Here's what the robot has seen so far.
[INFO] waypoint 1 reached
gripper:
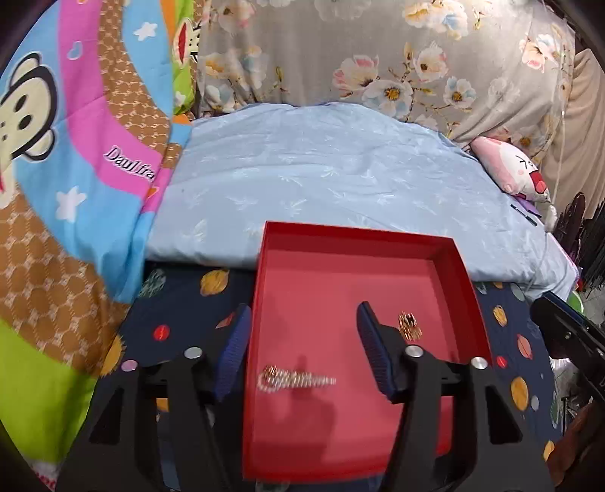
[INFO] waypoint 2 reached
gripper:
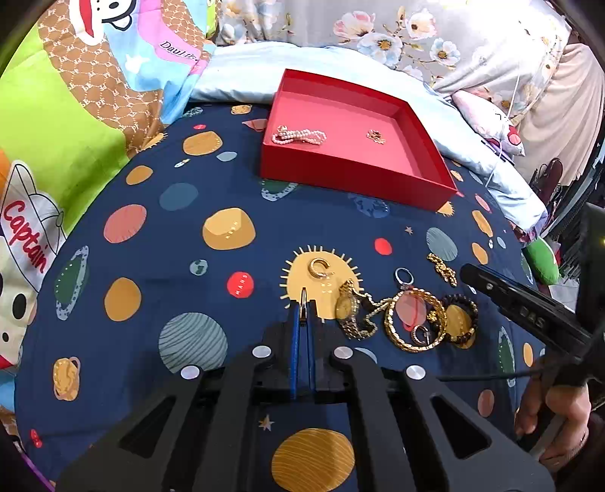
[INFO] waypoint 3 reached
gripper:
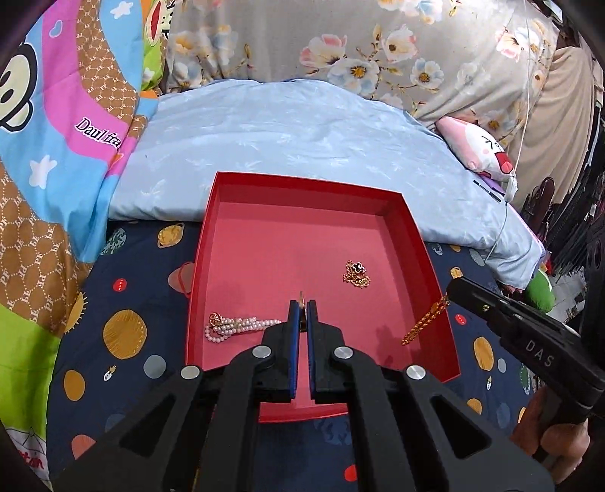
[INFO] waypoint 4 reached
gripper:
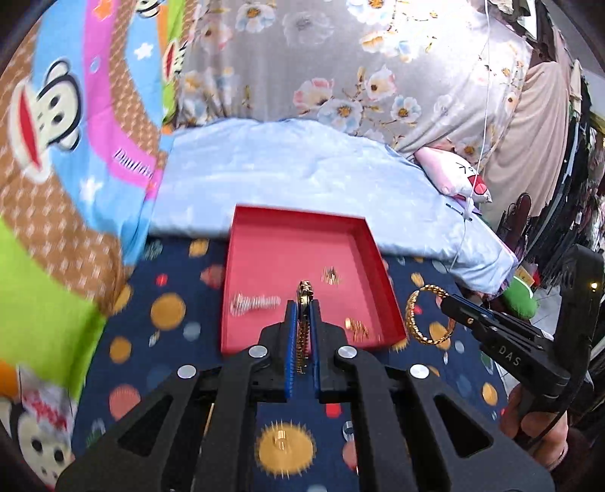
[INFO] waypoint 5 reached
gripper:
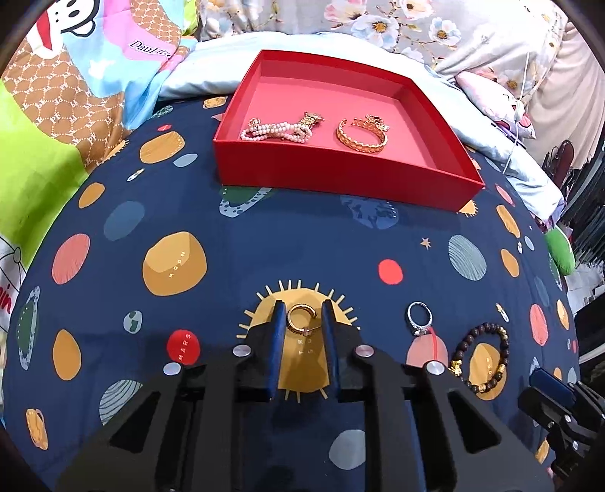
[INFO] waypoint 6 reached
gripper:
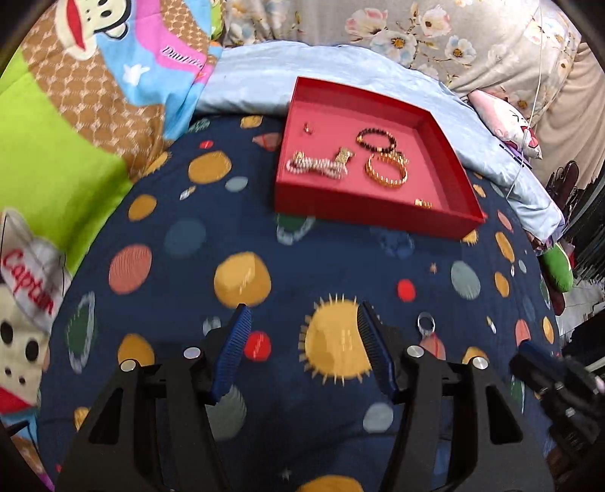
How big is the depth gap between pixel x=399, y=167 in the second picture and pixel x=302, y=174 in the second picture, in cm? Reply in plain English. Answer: 7.3 centimeters, approximately.
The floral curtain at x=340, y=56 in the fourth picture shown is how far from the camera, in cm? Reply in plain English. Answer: It's roughly 76.1 centimeters from the lens.
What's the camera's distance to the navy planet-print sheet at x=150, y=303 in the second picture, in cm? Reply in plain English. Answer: Somewhere near 13.9 centimeters.
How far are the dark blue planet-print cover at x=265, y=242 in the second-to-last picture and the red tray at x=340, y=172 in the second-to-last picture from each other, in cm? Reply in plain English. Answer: Estimated: 7.6 centimeters.
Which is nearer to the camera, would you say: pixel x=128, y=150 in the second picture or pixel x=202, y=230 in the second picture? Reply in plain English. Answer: Pixel x=202, y=230 in the second picture.
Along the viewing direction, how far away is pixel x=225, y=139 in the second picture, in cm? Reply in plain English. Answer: 28.1 centimeters or so.
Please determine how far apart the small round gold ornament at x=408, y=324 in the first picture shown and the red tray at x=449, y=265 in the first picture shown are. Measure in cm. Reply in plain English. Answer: The distance is about 9.8 centimeters.
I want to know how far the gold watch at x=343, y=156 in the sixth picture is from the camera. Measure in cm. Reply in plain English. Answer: Maybe 26.9 centimeters.
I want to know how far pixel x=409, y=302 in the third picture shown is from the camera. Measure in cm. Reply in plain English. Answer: Roughly 25.5 centimeters.
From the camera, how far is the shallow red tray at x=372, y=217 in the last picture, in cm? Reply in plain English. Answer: It's 22.1 centimeters away.
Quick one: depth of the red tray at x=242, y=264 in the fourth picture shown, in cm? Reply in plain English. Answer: 35.4 centimeters.
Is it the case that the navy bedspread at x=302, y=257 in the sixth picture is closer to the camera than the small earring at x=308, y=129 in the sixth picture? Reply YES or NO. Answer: YES
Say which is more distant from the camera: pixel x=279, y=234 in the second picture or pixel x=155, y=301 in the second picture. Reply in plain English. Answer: My answer is pixel x=279, y=234 in the second picture.
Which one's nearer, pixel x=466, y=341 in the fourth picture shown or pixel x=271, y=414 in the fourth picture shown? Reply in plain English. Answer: Pixel x=271, y=414 in the fourth picture shown, it seems.
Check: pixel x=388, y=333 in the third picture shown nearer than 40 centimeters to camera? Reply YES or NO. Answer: YES
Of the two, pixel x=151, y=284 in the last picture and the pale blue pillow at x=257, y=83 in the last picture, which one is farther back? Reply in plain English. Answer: the pale blue pillow at x=257, y=83 in the last picture
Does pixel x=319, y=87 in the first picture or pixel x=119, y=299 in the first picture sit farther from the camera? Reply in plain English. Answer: That's pixel x=319, y=87 in the first picture.
